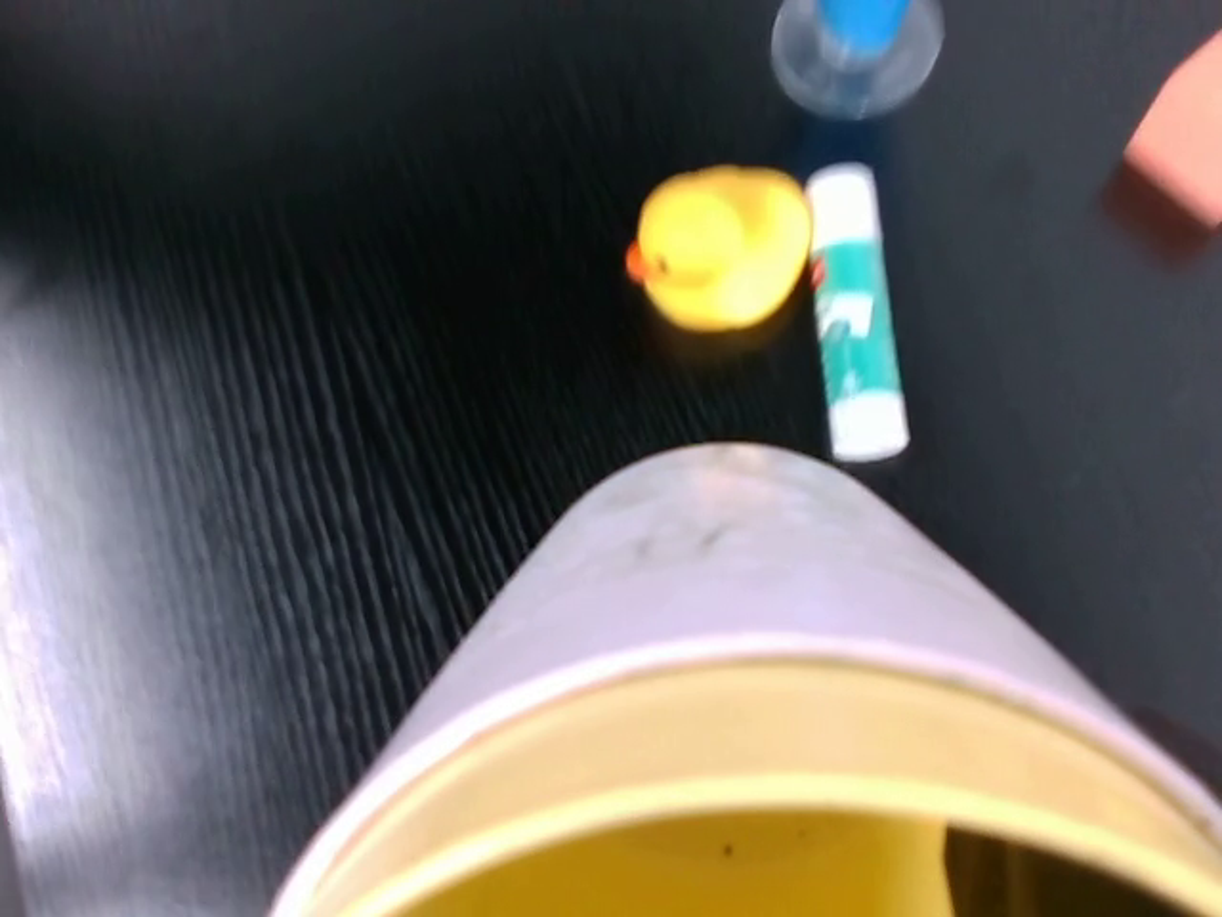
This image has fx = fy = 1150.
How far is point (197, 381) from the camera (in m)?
0.345
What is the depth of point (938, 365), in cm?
32.1
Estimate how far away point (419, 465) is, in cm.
32.8
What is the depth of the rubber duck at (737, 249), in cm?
32.8
